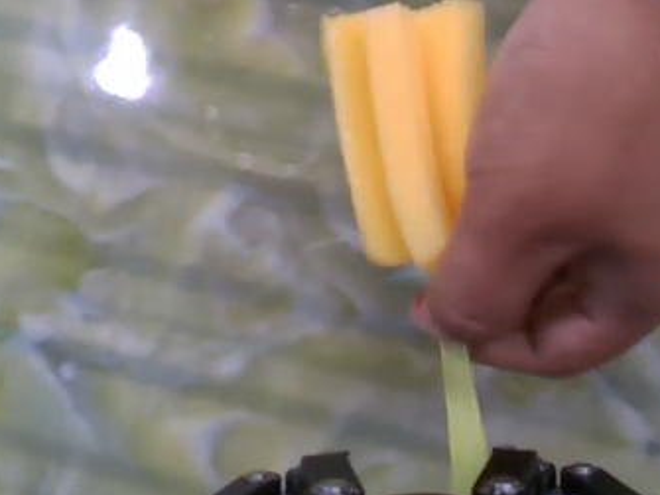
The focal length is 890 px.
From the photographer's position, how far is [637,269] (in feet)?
0.631

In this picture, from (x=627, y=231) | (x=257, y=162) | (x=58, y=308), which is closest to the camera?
(x=627, y=231)

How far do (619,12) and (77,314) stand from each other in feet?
0.869

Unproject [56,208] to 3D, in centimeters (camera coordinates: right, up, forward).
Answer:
(-10.8, 1.6, 37.2)

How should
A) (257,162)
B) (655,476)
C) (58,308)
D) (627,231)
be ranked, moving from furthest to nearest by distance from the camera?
(58,308), (257,162), (655,476), (627,231)

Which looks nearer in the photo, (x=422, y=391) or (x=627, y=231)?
(x=627, y=231)

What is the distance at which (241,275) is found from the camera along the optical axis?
1.161 ft

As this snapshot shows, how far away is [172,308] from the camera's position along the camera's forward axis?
14.23 inches

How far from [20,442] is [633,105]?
0.968 feet

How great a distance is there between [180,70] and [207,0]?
0.095ft

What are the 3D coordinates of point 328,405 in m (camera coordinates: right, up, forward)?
(0.000, -0.061, 0.347)

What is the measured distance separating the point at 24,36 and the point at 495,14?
189mm

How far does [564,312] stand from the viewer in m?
0.212

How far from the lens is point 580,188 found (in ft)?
0.597

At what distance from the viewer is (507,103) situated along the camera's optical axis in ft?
0.602

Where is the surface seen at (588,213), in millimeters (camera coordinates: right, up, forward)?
(55, 7, 185)

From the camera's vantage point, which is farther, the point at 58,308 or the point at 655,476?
the point at 58,308

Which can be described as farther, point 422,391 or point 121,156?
point 121,156

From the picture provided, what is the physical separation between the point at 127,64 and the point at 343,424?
0.542 ft

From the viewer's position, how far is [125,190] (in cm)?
36.5

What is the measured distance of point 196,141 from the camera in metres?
0.356

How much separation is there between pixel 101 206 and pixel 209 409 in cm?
9.1

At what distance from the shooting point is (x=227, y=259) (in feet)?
1.165
